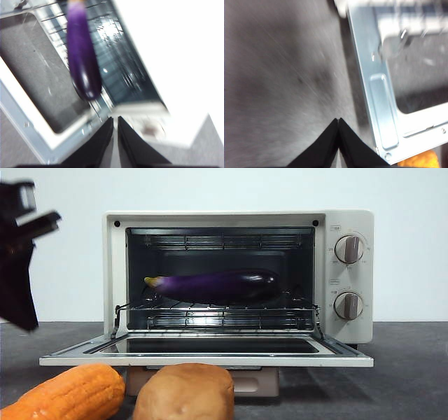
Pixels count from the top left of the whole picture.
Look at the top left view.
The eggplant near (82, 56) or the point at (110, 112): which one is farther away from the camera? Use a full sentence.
Between the eggplant near (82, 56) and the point at (110, 112), the greater distance from the camera belongs to the point at (110, 112).
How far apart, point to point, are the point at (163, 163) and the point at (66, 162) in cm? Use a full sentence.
The vector from the point at (163, 163) to the point at (66, 162) has a length of 4.0 cm.
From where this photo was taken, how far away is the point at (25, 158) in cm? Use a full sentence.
The point at (25, 158) sits 28.5 cm from the camera.
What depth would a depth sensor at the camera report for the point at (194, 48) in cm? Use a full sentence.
Relative to the camera, the point at (194, 48) sits at a depth of 28.3 cm.
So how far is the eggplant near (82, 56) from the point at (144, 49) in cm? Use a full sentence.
The distance of the eggplant near (82, 56) from the point at (144, 49) is about 9.6 cm.
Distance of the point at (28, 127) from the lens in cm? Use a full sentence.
Measured from the camera, the point at (28, 127) is 29.2 cm away.
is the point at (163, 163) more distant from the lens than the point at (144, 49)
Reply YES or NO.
NO
